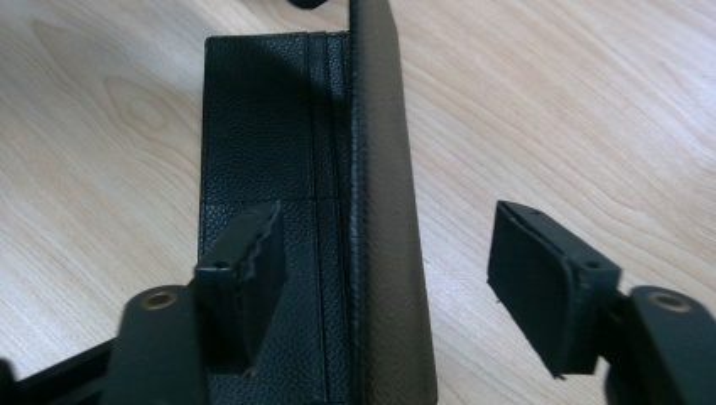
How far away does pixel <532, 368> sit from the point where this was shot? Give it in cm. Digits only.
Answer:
17.2
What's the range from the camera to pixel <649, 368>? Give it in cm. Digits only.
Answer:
5.2
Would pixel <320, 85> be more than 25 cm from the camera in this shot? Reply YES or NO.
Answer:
NO
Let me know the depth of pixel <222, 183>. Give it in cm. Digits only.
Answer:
17.8
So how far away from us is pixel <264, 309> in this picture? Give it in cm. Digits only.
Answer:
8.0
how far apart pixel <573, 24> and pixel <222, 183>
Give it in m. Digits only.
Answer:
0.230
